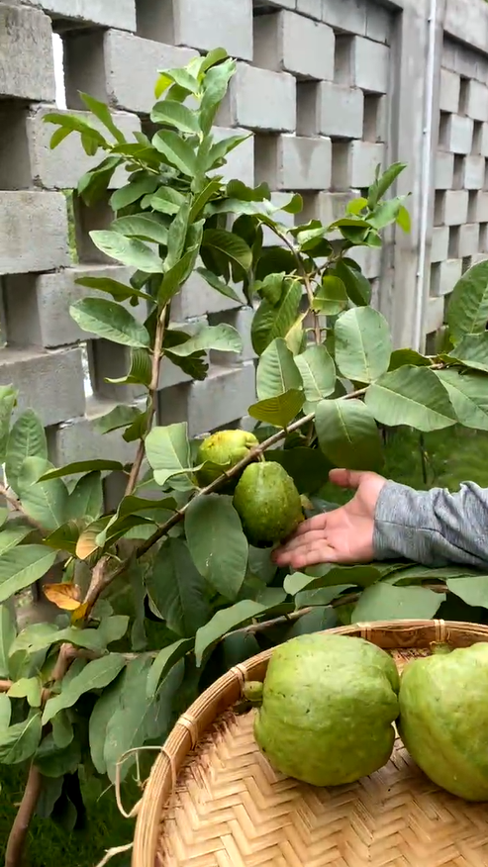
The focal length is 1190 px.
Question: Need the farther of the green leaf located at (140, 714) and the green guava fruit located at (326, 709) from the camera.
Answer: The green leaf.

Question: I'd like to know the width of the green guava fruit located at (326, 709).
Answer: 115 millimetres.

Question: Let's figure out how wide the green leaf located at (140, 714) is.
Answer: 48 millimetres.

Question: How much does the green leaf located at (140, 714) measure along its longest side?
Answer: 120 millimetres.

